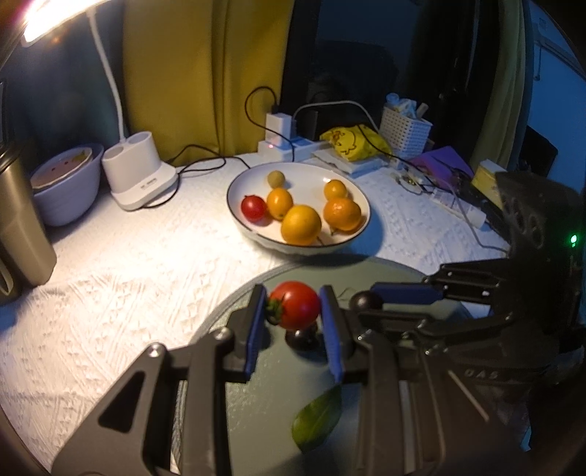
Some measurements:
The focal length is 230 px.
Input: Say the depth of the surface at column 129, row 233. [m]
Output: 0.225 meters
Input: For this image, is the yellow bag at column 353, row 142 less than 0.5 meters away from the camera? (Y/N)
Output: Y
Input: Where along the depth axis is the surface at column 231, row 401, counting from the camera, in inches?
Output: 4.9 inches
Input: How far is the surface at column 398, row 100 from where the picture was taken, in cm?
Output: 40.7 centimeters
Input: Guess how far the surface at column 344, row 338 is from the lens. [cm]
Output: 7.6 centimeters
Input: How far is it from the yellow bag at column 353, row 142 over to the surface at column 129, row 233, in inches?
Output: 15.1 inches
